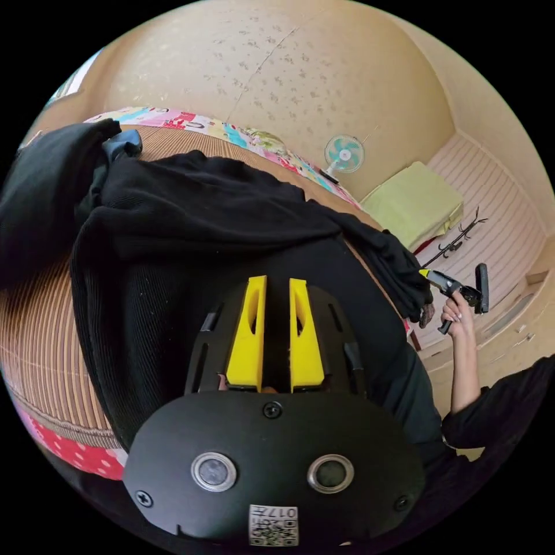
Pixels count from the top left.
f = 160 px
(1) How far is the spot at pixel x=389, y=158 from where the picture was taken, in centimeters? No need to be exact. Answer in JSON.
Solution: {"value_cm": 122}
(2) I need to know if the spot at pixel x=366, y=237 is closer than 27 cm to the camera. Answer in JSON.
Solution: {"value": false}
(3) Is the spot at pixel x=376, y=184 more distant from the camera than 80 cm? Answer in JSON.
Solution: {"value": true}
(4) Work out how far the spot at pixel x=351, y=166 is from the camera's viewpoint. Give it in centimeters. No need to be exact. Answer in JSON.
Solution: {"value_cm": 105}
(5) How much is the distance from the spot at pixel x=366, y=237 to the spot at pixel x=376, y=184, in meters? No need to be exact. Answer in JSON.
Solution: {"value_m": 1.76}
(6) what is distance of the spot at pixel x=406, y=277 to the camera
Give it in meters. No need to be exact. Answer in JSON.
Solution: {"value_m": 0.36}
